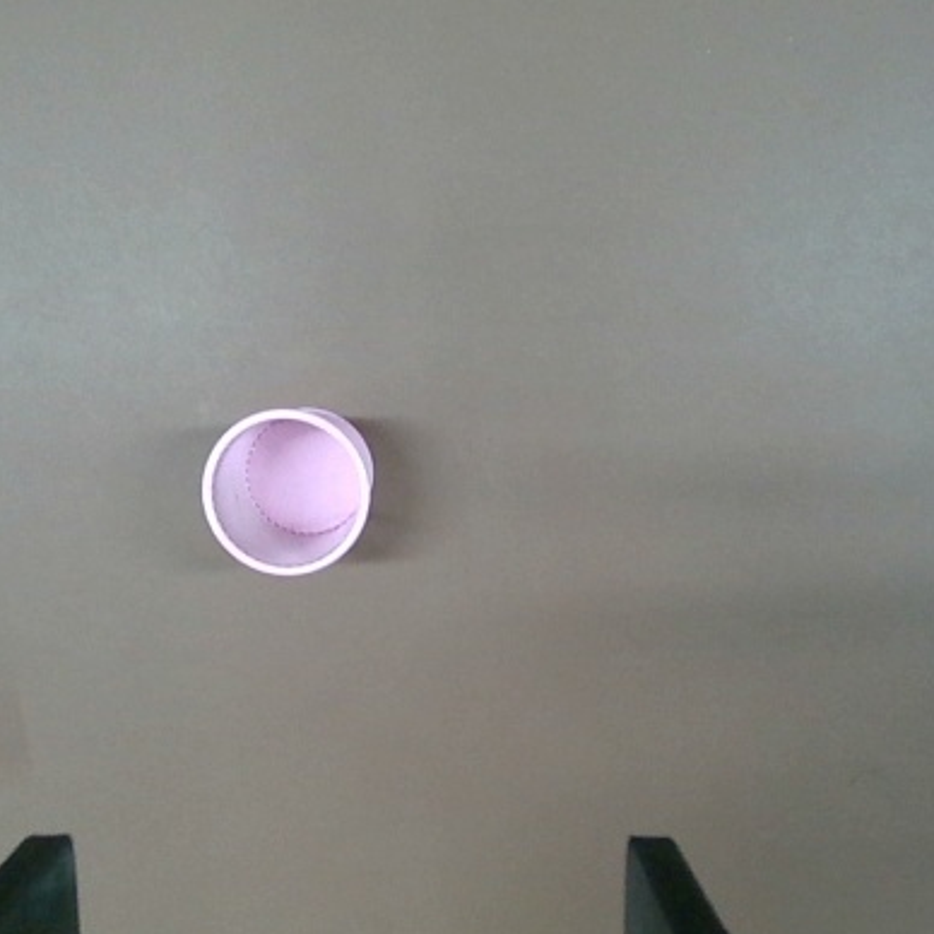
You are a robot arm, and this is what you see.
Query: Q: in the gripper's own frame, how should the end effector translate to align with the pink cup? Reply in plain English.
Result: 2.6 in to the left and 2.7 in up in the gripper's frame.
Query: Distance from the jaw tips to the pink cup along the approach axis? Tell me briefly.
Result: Estimated 16.9 in.
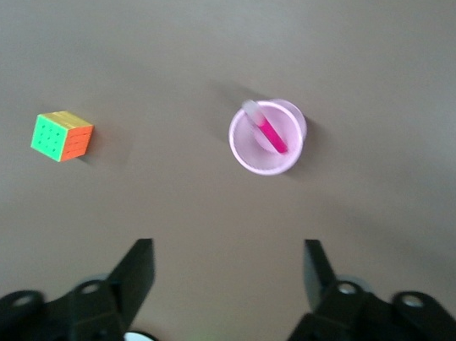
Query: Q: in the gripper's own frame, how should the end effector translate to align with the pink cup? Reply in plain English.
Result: 0.7 in to the right and 0.8 in up in the gripper's frame.
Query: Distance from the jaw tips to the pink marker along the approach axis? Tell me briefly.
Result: Estimated 9.1 in.
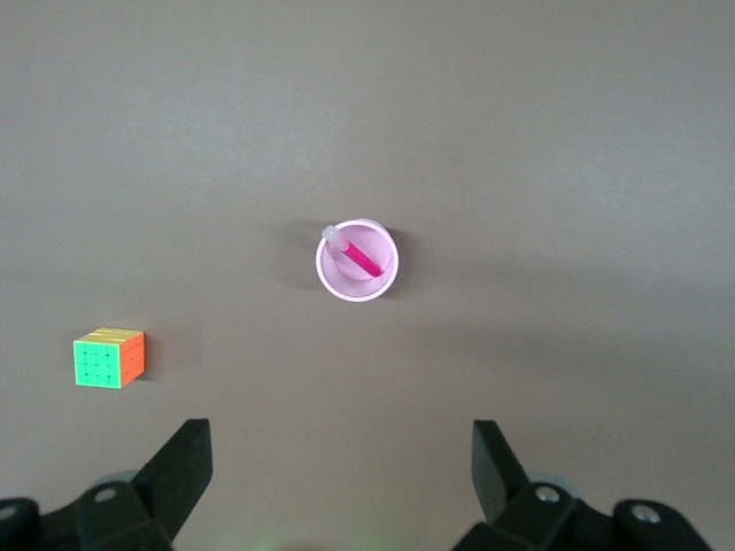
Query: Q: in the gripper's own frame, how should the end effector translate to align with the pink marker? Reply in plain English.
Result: 0.9 in to the left and 2.9 in up in the gripper's frame.
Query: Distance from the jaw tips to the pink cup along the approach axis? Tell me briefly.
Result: Estimated 15.6 in.
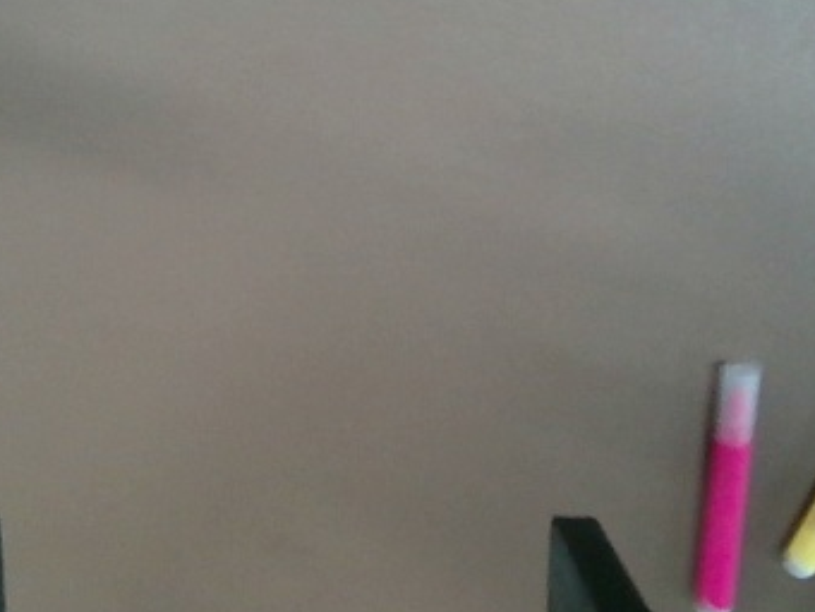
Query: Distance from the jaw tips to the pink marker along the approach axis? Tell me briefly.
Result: Estimated 9.6 in.
